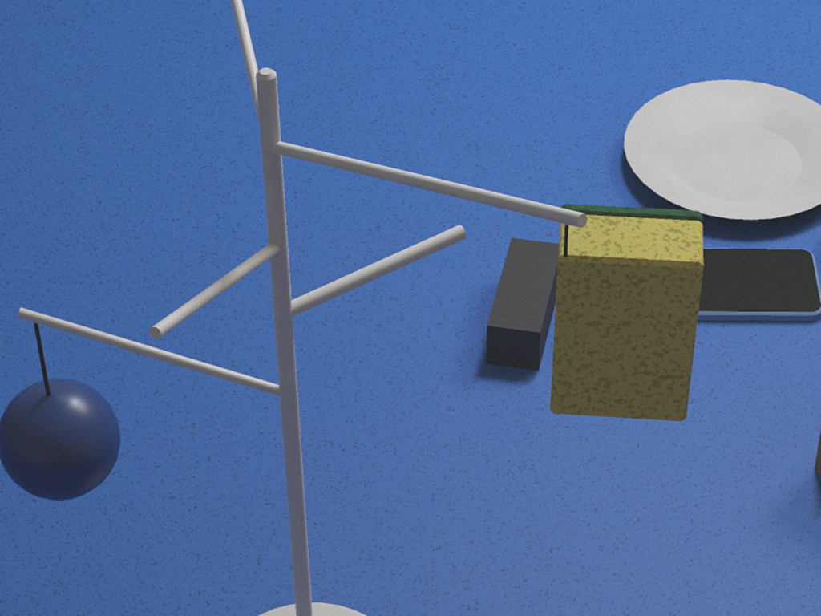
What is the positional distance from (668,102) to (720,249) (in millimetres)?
175

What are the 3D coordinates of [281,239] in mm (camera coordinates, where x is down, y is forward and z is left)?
(-34, 1048, 63)

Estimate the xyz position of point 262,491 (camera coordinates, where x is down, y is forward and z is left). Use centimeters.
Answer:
(12.1, 141.1, 9.8)

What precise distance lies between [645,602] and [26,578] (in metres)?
0.392

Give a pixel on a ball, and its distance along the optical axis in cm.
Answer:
(58, 439), 113.4 cm

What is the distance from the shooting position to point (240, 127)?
171.1 cm

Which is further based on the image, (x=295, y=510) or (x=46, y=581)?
(x=46, y=581)

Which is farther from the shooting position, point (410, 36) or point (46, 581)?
point (410, 36)

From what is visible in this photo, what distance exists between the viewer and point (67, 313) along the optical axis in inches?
60.87

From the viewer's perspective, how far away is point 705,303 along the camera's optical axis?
1.533 meters

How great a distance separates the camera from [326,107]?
1.730m

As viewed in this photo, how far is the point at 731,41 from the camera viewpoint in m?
1.792

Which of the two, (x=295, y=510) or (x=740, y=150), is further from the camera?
(x=740, y=150)

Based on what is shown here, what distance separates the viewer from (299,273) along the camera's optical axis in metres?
1.576

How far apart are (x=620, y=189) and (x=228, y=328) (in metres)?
0.332

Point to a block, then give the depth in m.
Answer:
(523, 305), 1.492 m

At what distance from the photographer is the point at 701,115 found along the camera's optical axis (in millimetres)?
1701

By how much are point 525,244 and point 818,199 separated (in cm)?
23.6

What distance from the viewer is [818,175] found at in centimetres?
163.8
